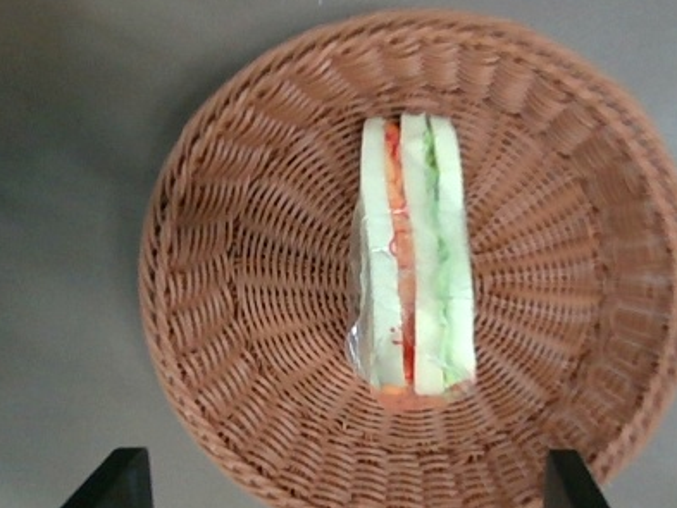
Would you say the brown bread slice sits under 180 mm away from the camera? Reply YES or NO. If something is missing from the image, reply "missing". missing
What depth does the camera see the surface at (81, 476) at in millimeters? That's 456 mm.
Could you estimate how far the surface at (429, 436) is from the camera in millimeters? It's roughly 408 mm from the lens.
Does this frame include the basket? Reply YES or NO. YES
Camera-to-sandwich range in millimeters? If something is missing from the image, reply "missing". Somewhere near 304 mm.
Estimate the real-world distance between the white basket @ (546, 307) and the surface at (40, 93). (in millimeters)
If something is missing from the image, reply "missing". missing
